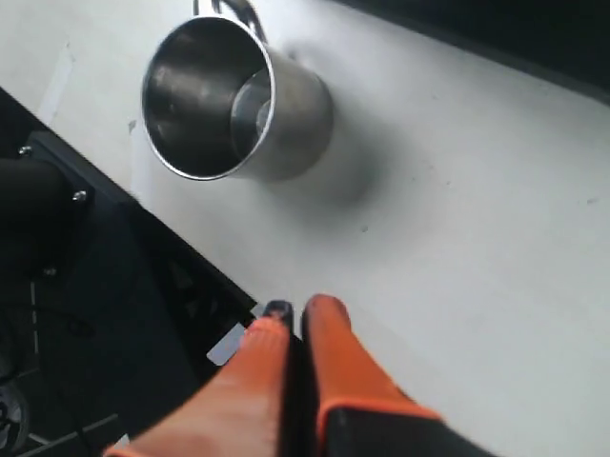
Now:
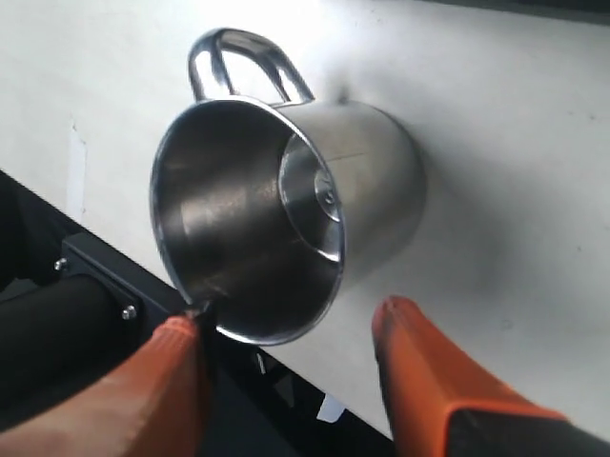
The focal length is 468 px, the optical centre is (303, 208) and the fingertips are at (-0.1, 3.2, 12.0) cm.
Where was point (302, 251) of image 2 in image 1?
[230, 152]
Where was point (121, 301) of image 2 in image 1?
[75, 185]
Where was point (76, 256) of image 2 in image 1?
[41, 147]
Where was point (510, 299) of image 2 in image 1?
[368, 212]
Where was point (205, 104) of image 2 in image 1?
[214, 18]
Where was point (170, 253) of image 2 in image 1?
[146, 100]
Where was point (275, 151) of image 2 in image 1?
[240, 78]
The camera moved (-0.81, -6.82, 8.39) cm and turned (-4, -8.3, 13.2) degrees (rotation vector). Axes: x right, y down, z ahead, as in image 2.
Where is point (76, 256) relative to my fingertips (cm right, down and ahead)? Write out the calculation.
In image 1: (41, 147)
Lens distortion: small
With the camera's turn undone = (41, 147) rotated by (4, 8.3, -13.2) degrees = (112, 170)
Disparity in y = 170 − 256 = -86 px
Pixels from centre = 170 − 208 = -38 px
Depth = (focal length × move down − pixels from centre × move ahead) ÷ disparity = (468 × (-6.82) − (-38) × 8.39) ÷ (-86) = (-3191.76 − (-318.82)) ÷ (-86) = -2872.94 ÷ (-86) = 33.4 cm
Right of the camera ≈ -16.0 cm
Down from the camera ≈ 3.4 cm
From the fingertips = (right, down, depth) − fingertips = (-16.0, 3.4, 33.4) − (-0.1, 3.2, 12.0) = (-15.9, 0.2, 21.4) cm
Between the fingers? no
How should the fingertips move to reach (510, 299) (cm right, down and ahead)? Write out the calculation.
In image 1: (368, 212)
Lens distortion: small
With the camera's turn undone = (368, 212) rotated by (4, 8.3, -13.2) degrees = (434, 156)
Disparity in y = 156 − 299 = -143 px
Pixels from centre = 156 − 208 = -52 px
Depth = (focal length × move down − pixels from centre × move ahead) ÷ disparity = (468 × (-6.82) − (-52) × 8.39) ÷ (-143) = (-3191.76 − (-436.28)) ÷ (-143) = -2755.48 ÷ (-143) = 19.3 cm
Right of the camera = (x − centre x) × depth ÷ focal length = (510 − 303) × 19.3 ÷ 468 = 8.5 cm
Down from the camera = (y − centre y) × depth ÷ focal length = (299 − 208) × 19.3 ÷ 468 = 3.8 cm
From the fingertips = (right, down, depth) − fingertips = (8.5, 3.8, 19.3) − (-0.1, 3.2, 12.0) = (8.6, 0.6, 7.3) cm
Between the fingers? no
